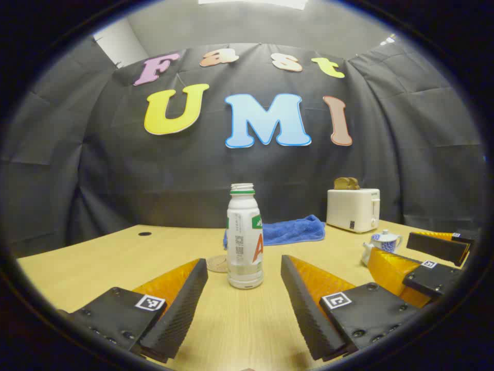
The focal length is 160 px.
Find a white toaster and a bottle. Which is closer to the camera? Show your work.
White toaster: pixel (352, 210), depth ≈ 46.8 cm
Bottle: pixel (242, 225), depth ≈ 23.4 cm
Depths: 23.4 < 46.8
Closer: bottle
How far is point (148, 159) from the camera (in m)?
0.67
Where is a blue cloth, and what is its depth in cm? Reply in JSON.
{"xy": [302, 230], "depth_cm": 50.1}
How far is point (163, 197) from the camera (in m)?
0.67
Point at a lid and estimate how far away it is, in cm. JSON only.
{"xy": [240, 188], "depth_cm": 24.5}
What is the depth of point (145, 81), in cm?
67.8
